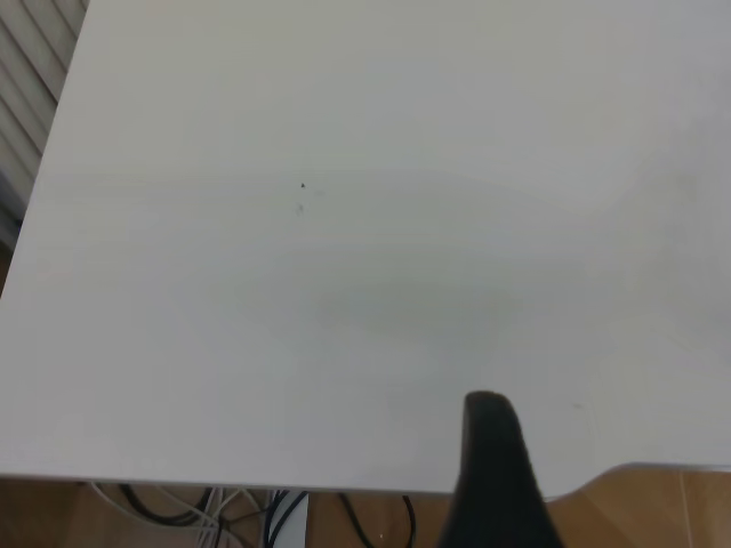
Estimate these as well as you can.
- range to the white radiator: 690 millimeters
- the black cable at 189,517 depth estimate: 1291 millimeters
